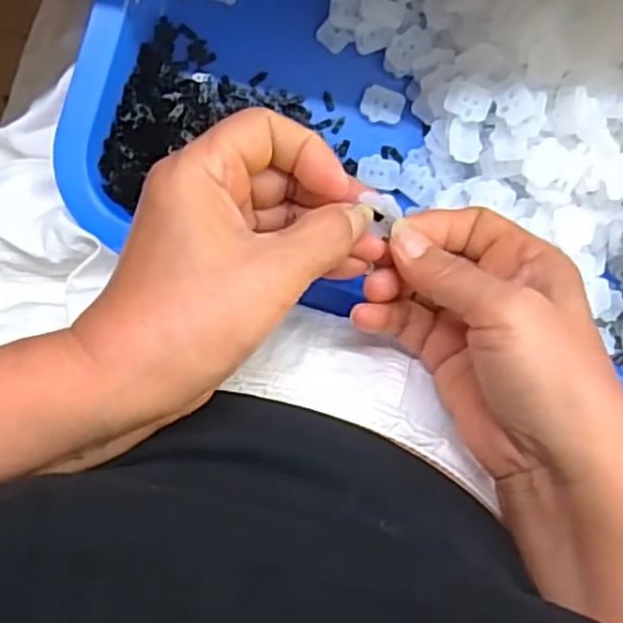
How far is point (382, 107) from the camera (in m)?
0.354
